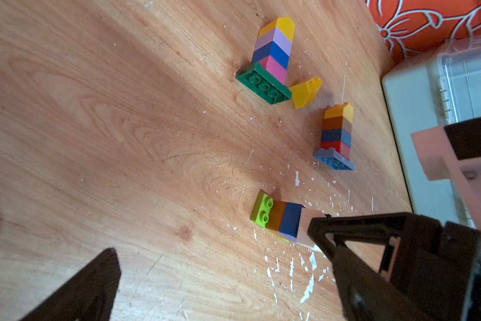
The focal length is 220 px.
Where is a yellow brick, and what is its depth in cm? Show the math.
Position in the image: (284, 24)
Endpoints: (265, 25), (294, 30)
Apparent size = √((294 - 265)² + (30 - 25)²) = 29 px
True size ≈ 3.7 cm
Depth = focal length · true size / apparent size = 220 · 3.7 / 29 = 28.1 cm
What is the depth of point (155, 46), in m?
0.198
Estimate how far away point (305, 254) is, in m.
0.295
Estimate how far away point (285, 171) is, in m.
0.288
